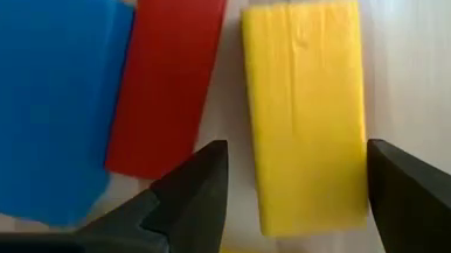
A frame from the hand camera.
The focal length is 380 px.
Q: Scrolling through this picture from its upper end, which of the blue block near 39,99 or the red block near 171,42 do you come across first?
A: The red block
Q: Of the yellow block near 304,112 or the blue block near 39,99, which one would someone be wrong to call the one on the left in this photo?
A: The yellow block
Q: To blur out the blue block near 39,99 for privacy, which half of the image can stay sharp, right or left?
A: Right
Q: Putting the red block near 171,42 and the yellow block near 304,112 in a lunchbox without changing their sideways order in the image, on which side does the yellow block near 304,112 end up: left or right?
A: Right
